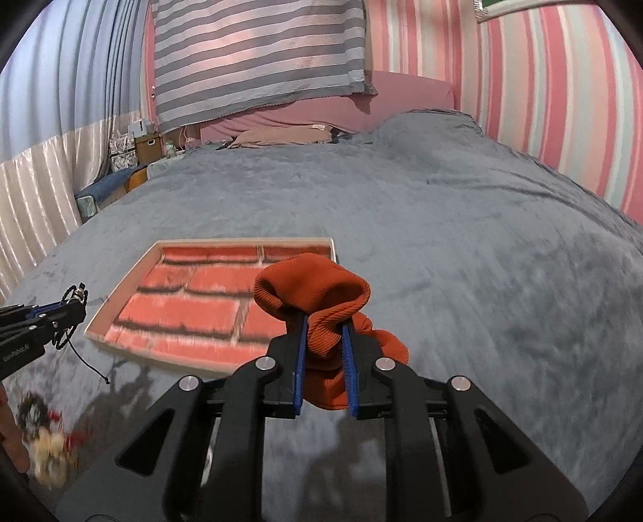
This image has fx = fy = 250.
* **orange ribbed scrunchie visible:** yes
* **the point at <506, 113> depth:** 933 millimeters
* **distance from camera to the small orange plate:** not in view
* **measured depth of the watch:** no watch in this image
